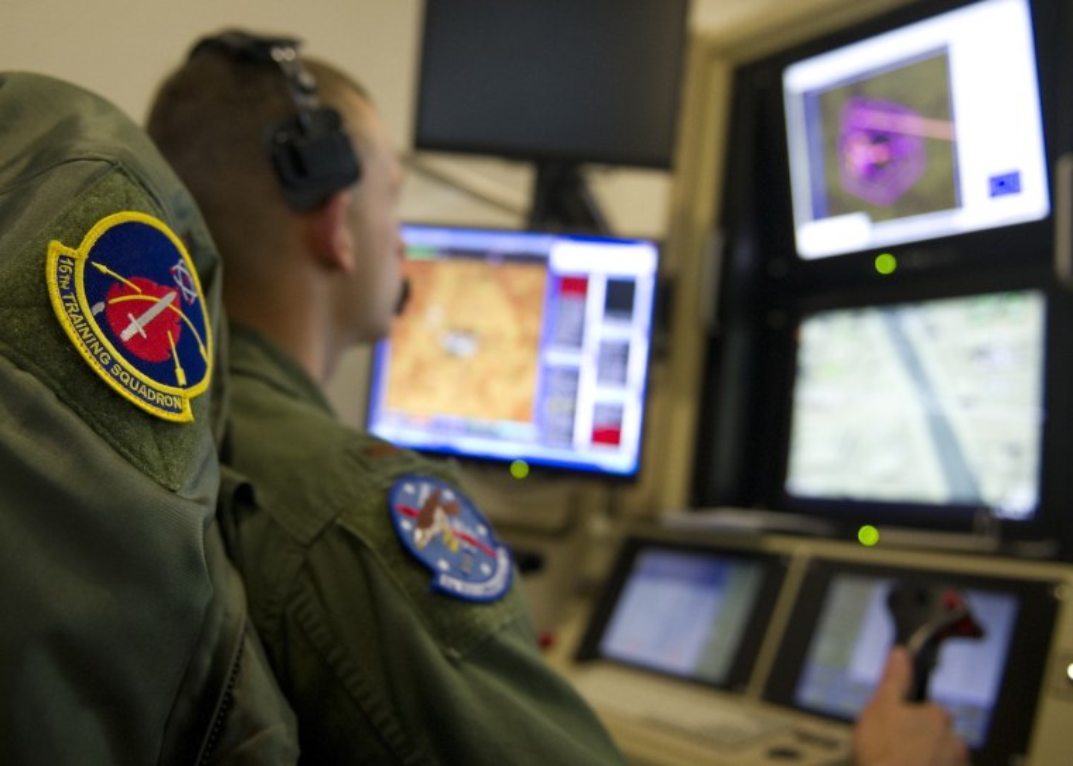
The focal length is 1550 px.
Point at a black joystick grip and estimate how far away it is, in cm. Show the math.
Pixel: (928, 625)
Edges: (921, 701), (932, 583)
Size in pixels = √((932 − 921)² + (701 − 583)²) = 119 px
Physical size ≈ 11.5 cm
Distance from the camera = focal length × physical size / size in pixels = 1550 × 11.5 / 119 = 149.8 cm
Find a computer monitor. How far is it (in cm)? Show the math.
Pixel: (520, 349)
Edges: (373, 360), (650, 340)
Size in pixels = √((650 − 373)² + (360 − 340)²) = 278 px
Physical size ≈ 35.7 cm
Distance from the camera = focal length × physical size / size in pixels = 1550 × 35.7 / 278 = 199.0 cm
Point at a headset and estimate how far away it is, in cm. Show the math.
Pixel: (301, 134)
Edges: (237, 30), (335, 192)
Size in pixels = √((335 − 237)² + (192 − 30)²) = 189 px
Physical size ≈ 17.8 cm
Distance from the camera = focal length × physical size / size in pixels = 1550 × 17.8 / 189 = 146.0 cm
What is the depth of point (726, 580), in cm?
178.3
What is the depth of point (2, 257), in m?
1.041
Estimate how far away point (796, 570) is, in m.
1.734
